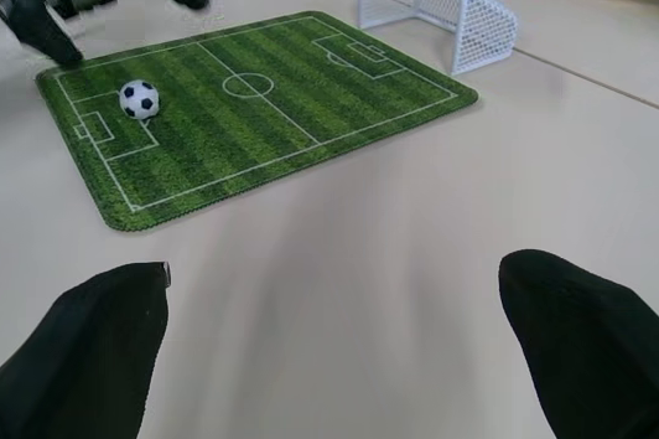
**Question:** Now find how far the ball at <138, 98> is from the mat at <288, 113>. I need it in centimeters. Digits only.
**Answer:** 8.8

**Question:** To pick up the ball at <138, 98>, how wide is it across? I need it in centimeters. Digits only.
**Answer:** 2.3

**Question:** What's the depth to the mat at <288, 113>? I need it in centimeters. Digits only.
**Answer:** 29.1

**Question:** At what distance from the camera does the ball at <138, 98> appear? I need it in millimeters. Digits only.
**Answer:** 284

